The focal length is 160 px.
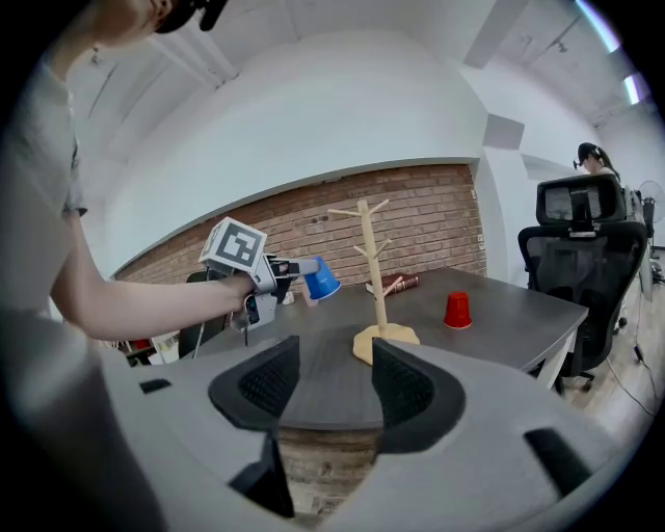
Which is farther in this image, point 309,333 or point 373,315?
point 373,315

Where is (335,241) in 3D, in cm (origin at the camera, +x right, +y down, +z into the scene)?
(0.3, -12.3, 95.9)

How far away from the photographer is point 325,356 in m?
0.344

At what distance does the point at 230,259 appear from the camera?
0.181 m

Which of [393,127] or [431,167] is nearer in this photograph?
[393,127]

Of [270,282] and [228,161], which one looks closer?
[270,282]

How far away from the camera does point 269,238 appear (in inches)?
39.48

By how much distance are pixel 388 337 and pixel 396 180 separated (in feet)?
2.990

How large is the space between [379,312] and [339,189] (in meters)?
0.818

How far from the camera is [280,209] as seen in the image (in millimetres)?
977

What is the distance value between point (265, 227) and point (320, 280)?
867 mm

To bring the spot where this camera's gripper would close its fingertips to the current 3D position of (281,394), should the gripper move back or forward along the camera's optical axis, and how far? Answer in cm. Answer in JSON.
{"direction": "back", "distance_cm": 3.1}

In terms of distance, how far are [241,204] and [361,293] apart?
3.125 feet

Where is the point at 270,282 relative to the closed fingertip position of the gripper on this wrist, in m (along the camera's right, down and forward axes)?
(-0.085, -0.023, 0.109)

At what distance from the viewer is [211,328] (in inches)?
30.24

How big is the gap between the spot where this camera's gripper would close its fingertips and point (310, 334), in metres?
0.410

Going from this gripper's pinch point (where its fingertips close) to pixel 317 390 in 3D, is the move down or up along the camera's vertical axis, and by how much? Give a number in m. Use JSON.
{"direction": "down", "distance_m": 0.190}

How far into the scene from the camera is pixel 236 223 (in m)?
0.195

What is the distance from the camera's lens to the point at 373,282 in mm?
336

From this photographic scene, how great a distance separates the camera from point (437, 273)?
0.813m

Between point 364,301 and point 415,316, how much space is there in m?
0.253

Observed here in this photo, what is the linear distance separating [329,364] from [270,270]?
254 millimetres

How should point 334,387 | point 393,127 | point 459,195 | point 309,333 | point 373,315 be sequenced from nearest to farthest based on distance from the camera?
point 334,387
point 309,333
point 373,315
point 393,127
point 459,195

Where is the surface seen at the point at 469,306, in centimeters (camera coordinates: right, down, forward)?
(42.6, 14.2, 39.7)

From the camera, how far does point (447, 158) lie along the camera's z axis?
2.361ft

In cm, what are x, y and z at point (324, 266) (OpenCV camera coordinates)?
(-2.0, 1.0, 31.6)

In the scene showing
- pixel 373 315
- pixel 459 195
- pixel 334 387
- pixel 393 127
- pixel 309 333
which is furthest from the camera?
pixel 459 195
